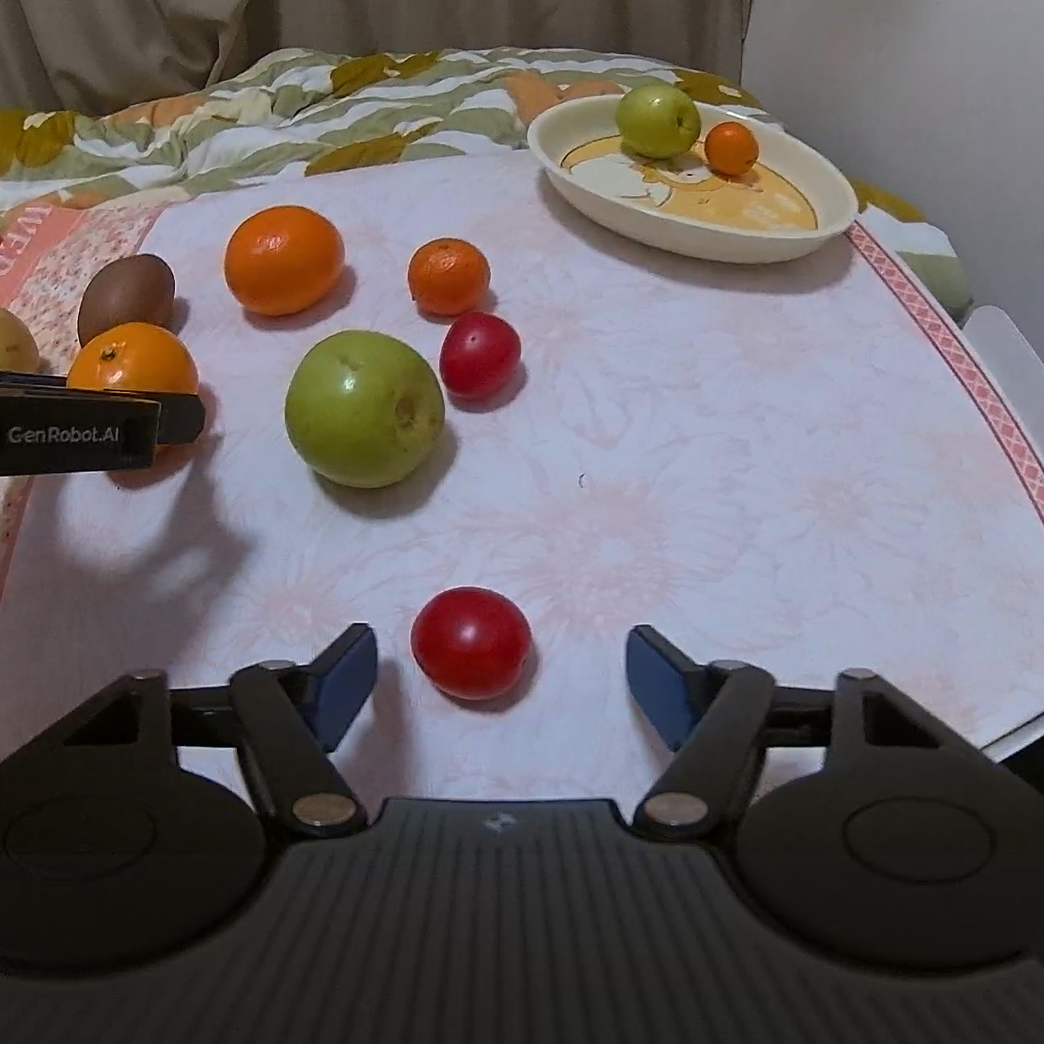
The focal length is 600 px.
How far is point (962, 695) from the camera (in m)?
0.155
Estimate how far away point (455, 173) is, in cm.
34.2
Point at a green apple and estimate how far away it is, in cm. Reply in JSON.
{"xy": [656, 121], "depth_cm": 31.3}
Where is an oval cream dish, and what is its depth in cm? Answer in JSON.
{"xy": [650, 226], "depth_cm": 25.9}
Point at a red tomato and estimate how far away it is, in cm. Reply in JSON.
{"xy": [471, 641], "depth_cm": 15.5}
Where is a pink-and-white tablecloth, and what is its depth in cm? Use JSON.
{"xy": [731, 442], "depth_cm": 21.9}
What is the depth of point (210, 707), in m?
0.084
